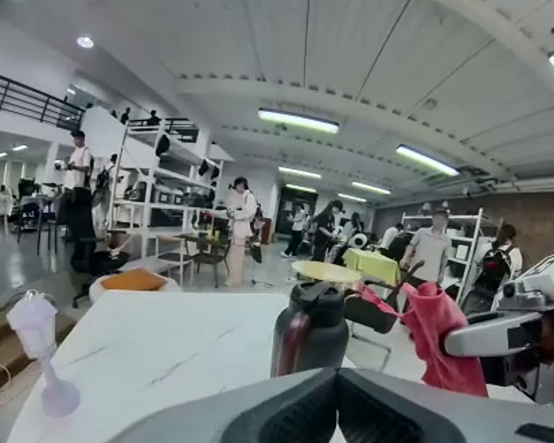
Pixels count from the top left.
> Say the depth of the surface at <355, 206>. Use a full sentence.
Along the camera's viewing axis, the surface at <355, 206> is 569.1 centimeters out.
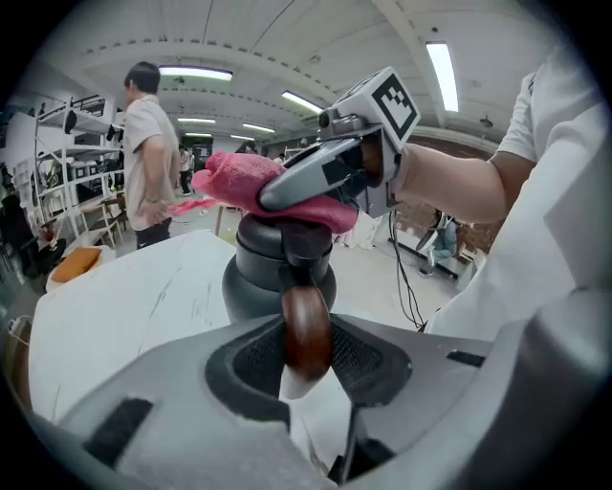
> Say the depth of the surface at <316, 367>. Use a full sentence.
Along the camera's viewing axis, the surface at <316, 367> is 7.5 centimeters out.
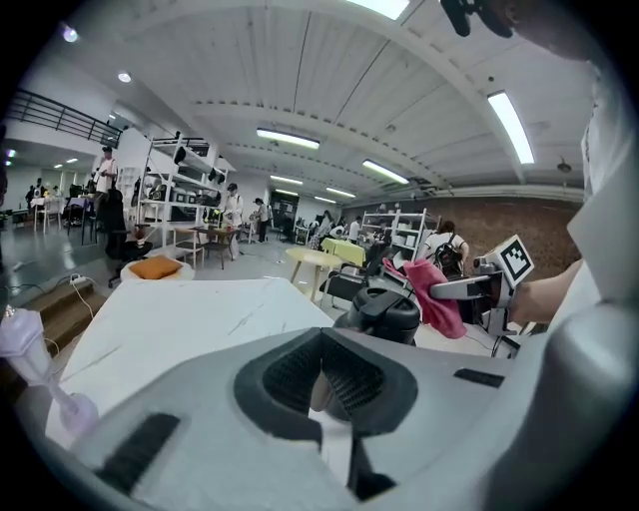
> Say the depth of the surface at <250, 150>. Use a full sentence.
Along the camera's viewing axis, the surface at <250, 150> is 374.7 centimeters out.
